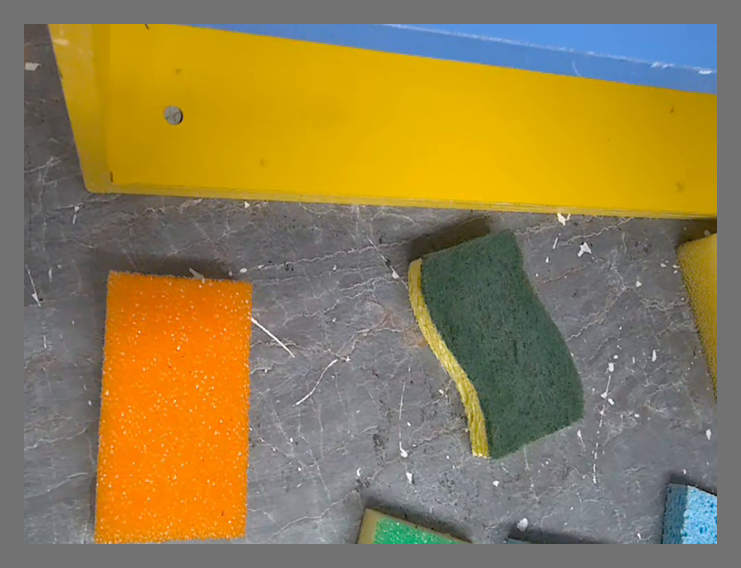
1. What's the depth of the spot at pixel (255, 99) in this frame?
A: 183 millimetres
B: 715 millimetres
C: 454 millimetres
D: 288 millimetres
D
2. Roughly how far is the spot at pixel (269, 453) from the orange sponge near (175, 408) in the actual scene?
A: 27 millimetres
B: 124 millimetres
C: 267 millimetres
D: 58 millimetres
D
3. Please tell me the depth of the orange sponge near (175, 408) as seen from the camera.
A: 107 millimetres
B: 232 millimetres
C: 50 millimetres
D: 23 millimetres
B
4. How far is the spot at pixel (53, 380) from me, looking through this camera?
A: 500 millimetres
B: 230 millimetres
B
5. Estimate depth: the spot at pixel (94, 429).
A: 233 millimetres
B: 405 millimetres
A
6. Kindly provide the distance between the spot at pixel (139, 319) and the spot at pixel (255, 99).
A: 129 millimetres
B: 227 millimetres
A
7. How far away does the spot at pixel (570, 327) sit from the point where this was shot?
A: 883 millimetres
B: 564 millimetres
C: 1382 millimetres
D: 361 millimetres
D
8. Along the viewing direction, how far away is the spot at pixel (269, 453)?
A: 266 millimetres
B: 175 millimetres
A
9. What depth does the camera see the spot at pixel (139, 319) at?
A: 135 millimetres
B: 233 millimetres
B
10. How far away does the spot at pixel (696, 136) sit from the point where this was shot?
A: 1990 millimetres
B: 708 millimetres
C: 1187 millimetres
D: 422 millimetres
D
